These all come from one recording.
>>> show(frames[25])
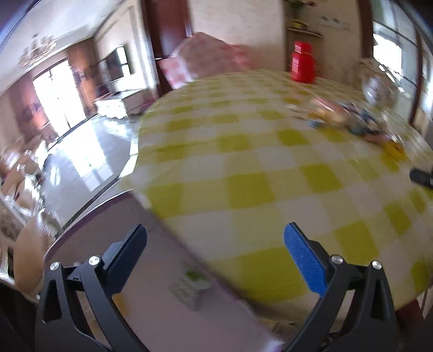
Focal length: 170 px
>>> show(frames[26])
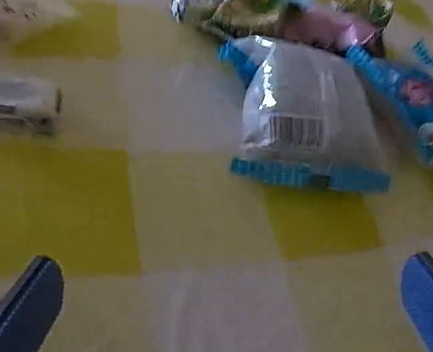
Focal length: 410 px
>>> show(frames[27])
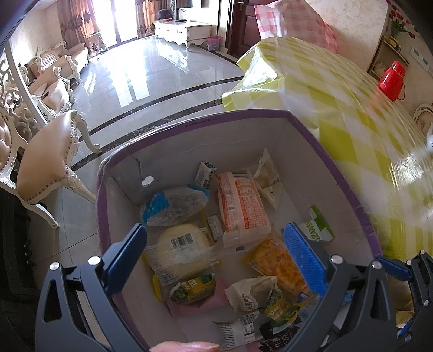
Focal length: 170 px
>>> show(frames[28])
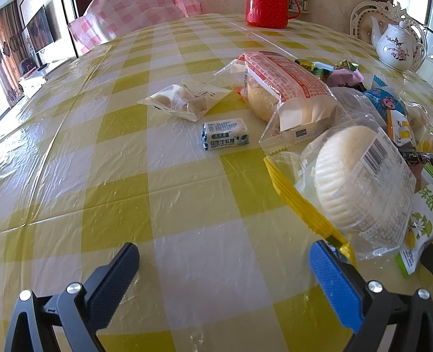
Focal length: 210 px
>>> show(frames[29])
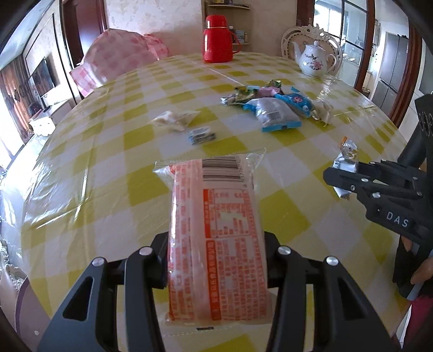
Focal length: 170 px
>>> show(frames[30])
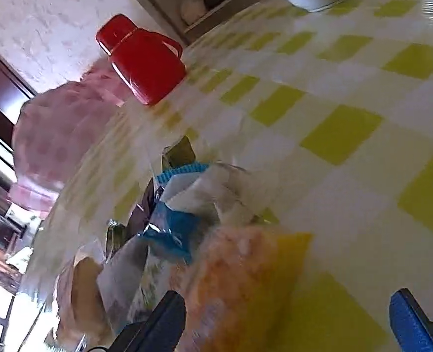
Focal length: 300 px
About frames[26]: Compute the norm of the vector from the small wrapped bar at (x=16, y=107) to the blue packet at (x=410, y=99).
19.7 centimeters
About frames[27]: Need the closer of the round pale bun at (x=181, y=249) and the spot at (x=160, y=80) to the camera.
the round pale bun at (x=181, y=249)
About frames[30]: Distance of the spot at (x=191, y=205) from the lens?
23.1 centimeters
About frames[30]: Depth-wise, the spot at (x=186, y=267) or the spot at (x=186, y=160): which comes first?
the spot at (x=186, y=267)
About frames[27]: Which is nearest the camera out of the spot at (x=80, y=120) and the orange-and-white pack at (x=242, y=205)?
the orange-and-white pack at (x=242, y=205)
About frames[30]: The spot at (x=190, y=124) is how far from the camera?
45.4 centimeters
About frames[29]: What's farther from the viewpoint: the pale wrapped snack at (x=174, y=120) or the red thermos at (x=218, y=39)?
the red thermos
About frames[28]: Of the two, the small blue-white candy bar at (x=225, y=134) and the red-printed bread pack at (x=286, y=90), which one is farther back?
the small blue-white candy bar
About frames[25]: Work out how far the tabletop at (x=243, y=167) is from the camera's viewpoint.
24.3 centimeters
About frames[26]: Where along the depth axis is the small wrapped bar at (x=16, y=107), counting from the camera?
14.9 centimeters
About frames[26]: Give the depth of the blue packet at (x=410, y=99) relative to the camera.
20.8 centimeters
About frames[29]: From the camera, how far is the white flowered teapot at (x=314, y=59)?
45.9 centimeters
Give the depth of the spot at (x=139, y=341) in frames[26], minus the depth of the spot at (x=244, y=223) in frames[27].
-4.4 centimeters
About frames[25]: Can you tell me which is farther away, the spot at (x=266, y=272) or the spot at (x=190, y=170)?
the spot at (x=190, y=170)
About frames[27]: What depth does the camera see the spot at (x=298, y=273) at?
17.1 centimeters
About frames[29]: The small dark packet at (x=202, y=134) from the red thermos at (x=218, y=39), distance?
59.7 centimeters
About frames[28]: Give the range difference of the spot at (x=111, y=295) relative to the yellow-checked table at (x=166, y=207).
-6.0 centimeters
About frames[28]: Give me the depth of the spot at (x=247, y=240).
11.6 centimeters
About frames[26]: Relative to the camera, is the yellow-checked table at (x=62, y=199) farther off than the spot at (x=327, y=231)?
nope
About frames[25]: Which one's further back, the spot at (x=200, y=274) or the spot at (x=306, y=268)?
the spot at (x=200, y=274)
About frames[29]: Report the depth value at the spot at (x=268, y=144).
24.1 centimeters
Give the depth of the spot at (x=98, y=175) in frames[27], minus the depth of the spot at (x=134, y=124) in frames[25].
-247.2 centimeters
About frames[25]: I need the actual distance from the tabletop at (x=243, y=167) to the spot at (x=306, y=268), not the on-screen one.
18.3 centimeters
